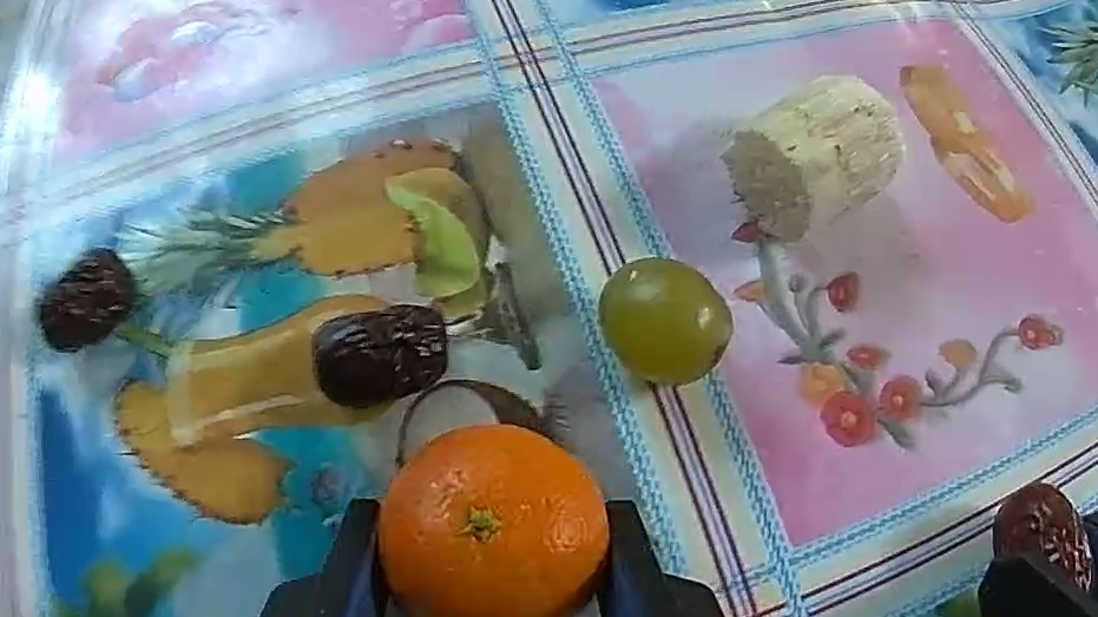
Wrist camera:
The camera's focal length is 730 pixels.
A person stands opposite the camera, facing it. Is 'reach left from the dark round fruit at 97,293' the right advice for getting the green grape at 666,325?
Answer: Yes.
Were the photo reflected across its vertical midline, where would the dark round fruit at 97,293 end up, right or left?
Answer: Right.
